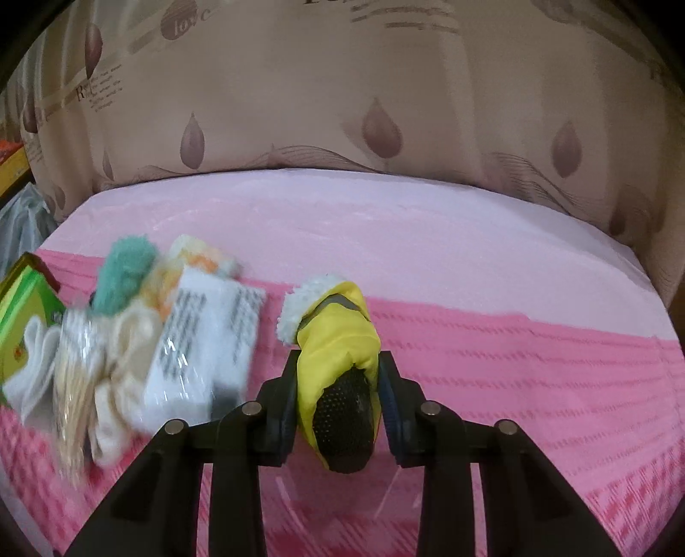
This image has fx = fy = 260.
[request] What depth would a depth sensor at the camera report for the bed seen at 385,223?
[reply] It's 23.9 cm away.
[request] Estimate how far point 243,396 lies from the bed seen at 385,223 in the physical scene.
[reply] Best guess: 19.0 cm.
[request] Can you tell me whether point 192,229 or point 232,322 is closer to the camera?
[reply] Should be point 232,322.
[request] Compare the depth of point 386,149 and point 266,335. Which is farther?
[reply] Point 386,149 is further.
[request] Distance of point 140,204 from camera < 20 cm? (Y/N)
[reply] N
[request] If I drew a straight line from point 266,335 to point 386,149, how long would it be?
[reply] About 26.3 cm apart.
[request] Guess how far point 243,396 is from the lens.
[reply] That's 11.8 cm.
